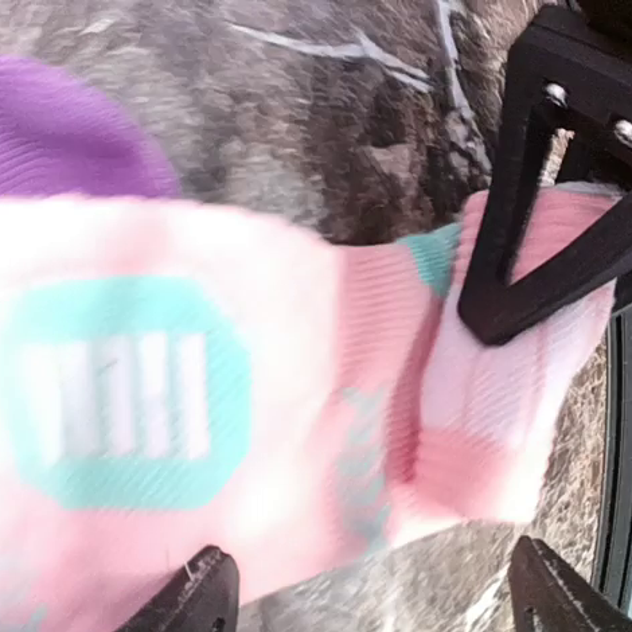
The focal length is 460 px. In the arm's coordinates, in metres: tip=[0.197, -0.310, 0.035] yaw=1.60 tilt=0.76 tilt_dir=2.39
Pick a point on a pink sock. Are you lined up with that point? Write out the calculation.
Pink sock: at (182, 377)
Going straight down, the gripper lands at: (332, 543)
Offset right in the picture ≈ -0.038 m
Offset up in the picture ≈ 0.043 m
Picture right, in the arm's axes = (cos(yaw), sin(yaw)) = (cos(1.60), sin(1.60)) = (-0.029, 1.000)
Picture up, in the arm's axes = (-sin(yaw), cos(yaw)) = (-1.000, -0.029)
Move = offset right × picture right + offset up × picture up = -0.038 × (-0.029, 1.000) + 0.043 × (-1.000, -0.029) = (-0.042, -0.039) m
Target = tip + move = (0.197, -0.310) + (-0.042, -0.039) = (0.155, -0.349) m
Distance to move = √((-0.042)² + (-0.039)²) = 0.057 m
Lined up (within 0.02 m)? 0.057 ≥ 0.02, so no
